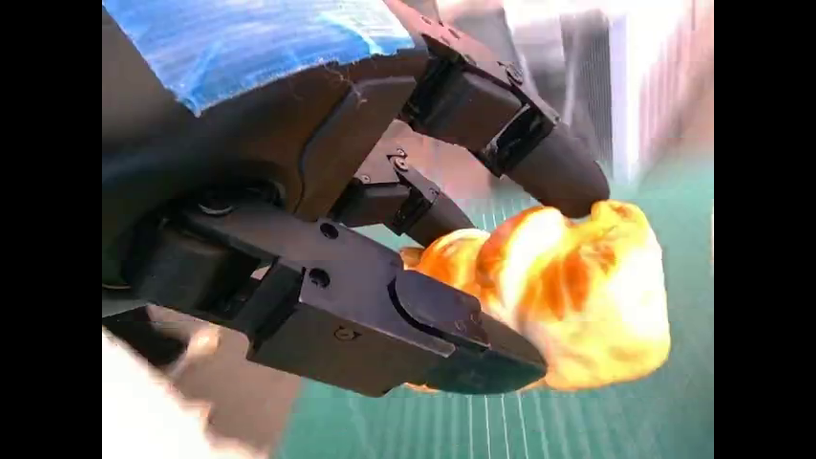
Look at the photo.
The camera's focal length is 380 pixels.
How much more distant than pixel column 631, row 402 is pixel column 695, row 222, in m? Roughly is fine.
Approx. 0.08 metres
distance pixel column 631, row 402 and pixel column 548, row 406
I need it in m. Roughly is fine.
Approx. 0.04 metres
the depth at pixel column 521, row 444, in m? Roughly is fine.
Approx. 0.19 metres
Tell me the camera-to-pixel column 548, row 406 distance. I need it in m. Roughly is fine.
Approx. 0.20 metres
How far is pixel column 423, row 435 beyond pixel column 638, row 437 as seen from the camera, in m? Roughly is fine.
Approx. 0.03 metres
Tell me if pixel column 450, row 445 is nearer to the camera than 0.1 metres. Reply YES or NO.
NO
